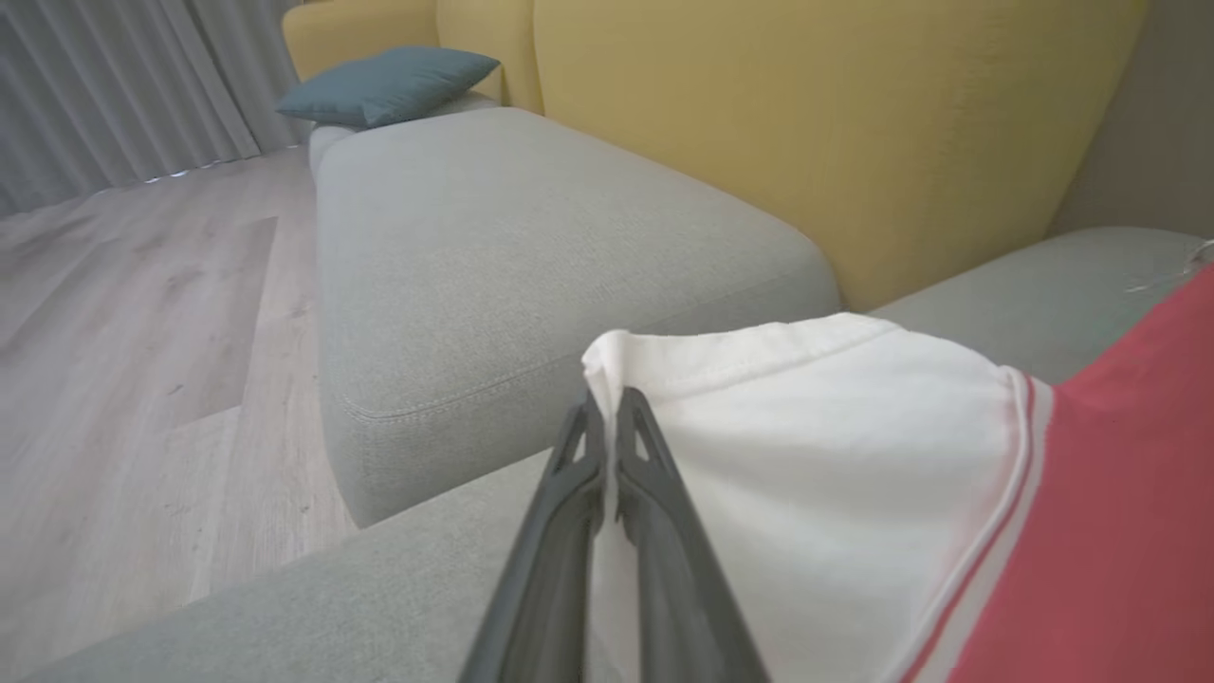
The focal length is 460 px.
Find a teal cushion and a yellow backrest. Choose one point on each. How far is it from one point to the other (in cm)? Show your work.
Teal cushion: at (385, 88), depth ~ 116.8 cm
Yellow backrest: at (892, 117), depth ~ 45.2 cm
Difference across the image ~ 97.2 cm
Depth difference = 116.8 - 45.2 = 71.6 cm
Distance = sqrt(difference across the image**2 + depth difference**2) = sqrt(97.2**2 + 71.6**2) = 120.7 cm
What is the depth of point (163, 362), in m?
1.03
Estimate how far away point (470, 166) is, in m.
0.75
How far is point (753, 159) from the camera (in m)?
0.63
